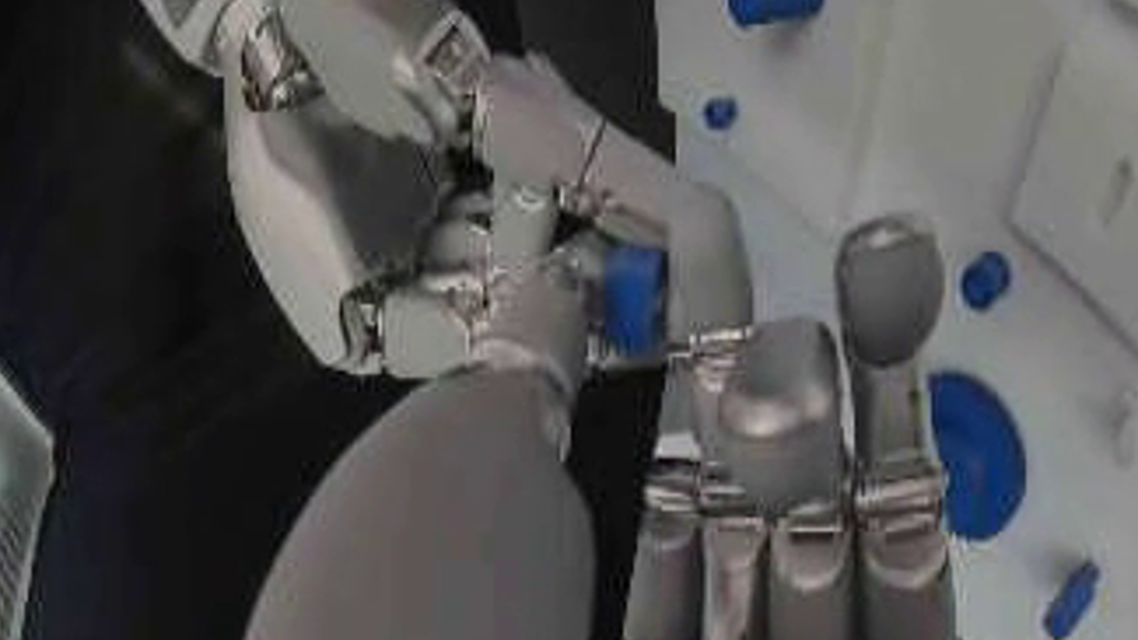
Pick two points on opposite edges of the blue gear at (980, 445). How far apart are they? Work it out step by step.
Actual span ~ 5.4 cm
Edge pixels: (968, 375), (995, 533)
Span in the image = sqrt((995 - 968)**2 + (533 - 375)**2) = 160 px
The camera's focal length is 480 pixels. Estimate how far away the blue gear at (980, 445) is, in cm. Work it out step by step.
Depth = focal length * actual span / span in the image = 480 * 5.4 / 160 = 16.2 cm
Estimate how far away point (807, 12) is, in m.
0.149
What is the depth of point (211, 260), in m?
1.034
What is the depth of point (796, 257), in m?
0.245
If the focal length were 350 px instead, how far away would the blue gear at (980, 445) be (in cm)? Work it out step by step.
Depth = focal length * actual span / span in the image = 350 * 5.4 / 160 = 11.8 cm
